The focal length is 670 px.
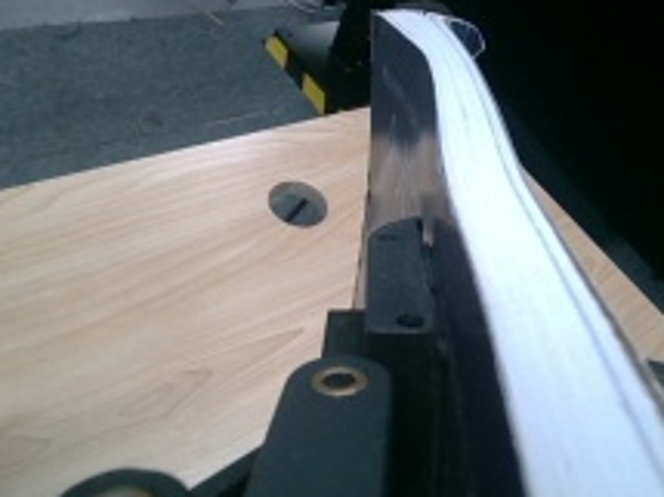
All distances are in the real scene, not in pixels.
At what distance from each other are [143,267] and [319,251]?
13.2 cm

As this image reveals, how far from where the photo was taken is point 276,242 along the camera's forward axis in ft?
1.708

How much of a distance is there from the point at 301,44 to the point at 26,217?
134.3 centimetres

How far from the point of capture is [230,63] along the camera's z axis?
1631 millimetres

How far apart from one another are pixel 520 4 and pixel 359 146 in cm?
109.1

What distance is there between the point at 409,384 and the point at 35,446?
0.361 m

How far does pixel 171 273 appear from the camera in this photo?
0.478 m

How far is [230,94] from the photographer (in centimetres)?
156.2

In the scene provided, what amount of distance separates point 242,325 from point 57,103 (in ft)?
3.605

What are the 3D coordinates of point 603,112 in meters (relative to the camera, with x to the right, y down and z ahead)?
(0.578, -0.289, 1.375)

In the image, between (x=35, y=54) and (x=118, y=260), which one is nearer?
(x=118, y=260)

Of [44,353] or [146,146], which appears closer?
[44,353]

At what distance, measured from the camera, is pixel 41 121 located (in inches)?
53.00

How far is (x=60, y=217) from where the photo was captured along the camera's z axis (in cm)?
48.3

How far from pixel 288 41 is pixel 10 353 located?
1426 millimetres

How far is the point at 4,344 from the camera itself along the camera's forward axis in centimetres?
41.6

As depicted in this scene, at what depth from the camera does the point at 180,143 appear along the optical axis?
1418 mm

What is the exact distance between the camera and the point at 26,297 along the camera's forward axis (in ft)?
1.439

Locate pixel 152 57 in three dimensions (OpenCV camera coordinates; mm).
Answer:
(-407, -439, 1562)

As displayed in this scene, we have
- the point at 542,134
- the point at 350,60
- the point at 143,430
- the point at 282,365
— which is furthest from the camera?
the point at 350,60

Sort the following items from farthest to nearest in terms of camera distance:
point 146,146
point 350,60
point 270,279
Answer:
point 350,60
point 146,146
point 270,279

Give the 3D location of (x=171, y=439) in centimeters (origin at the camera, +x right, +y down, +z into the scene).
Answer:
(-9.4, 11.3, 40.5)

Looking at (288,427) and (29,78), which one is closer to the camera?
(288,427)
